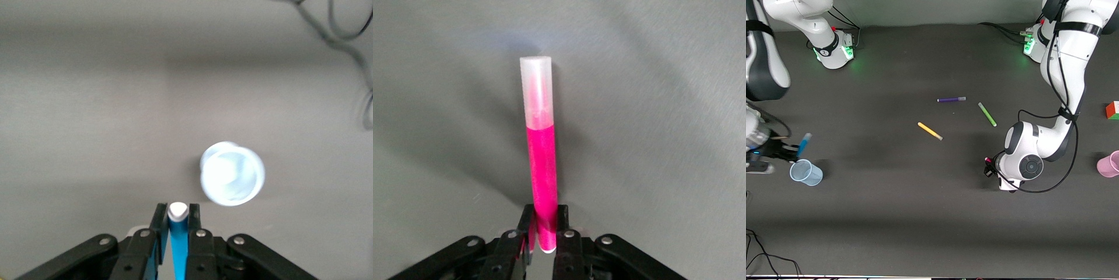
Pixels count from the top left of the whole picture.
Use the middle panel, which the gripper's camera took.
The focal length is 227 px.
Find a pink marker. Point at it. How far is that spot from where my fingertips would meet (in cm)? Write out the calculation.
Where the fingertips would meet: pixel (547, 227), depth ≈ 16.4 cm
Pink marker: pixel (541, 175), depth ≈ 13.0 cm
Ahead = object depth − fingertip depth = 13.0 − 16.4 = -3.4 cm
Right of the fingertips ≈ -0.1 cm
Down from the fingertips ≈ -4.3 cm
Straight-line distance = √(ahead² + right² + down²) = √((-3.4)² + (-0.1)² + (-4.3)²) = 5.5 cm
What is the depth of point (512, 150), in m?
0.159
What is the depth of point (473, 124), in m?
0.153
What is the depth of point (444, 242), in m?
0.214
